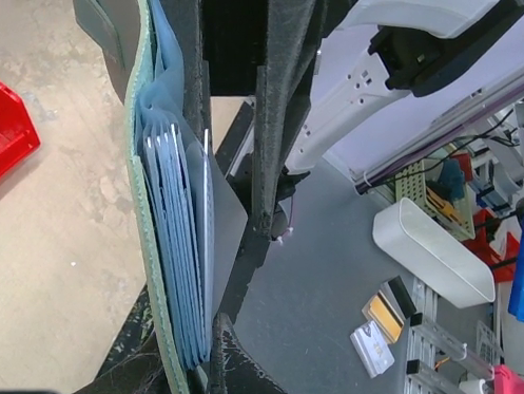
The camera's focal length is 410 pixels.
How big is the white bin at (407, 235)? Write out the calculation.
Real span ≈ 33.1 cm
Edges: (381, 211), (486, 302)
Span in the image = √((486 - 381)² + (302 - 211)²) = 139 px
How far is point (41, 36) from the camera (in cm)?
64.0
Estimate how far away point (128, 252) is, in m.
0.587
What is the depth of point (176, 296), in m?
0.090
